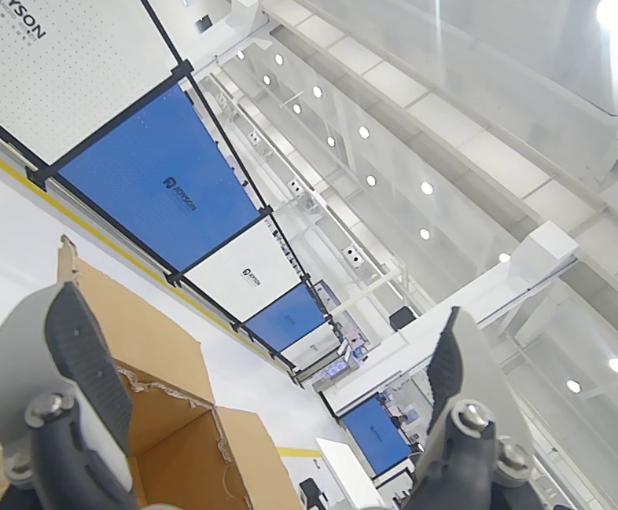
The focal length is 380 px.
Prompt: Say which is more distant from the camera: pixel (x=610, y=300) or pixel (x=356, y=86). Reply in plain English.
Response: Pixel (x=356, y=86), by depth.

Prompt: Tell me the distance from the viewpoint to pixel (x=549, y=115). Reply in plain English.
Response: 27.8 feet or so.

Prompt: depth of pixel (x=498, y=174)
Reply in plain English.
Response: Estimated at 29.0 feet.

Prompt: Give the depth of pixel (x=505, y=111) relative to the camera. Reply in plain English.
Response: Pixel (x=505, y=111) sits about 30.0 feet away.

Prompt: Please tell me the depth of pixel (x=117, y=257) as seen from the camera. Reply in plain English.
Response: 8.7 feet, roughly.

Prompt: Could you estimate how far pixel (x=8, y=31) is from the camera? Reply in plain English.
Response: The camera is 5.5 feet from pixel (x=8, y=31).

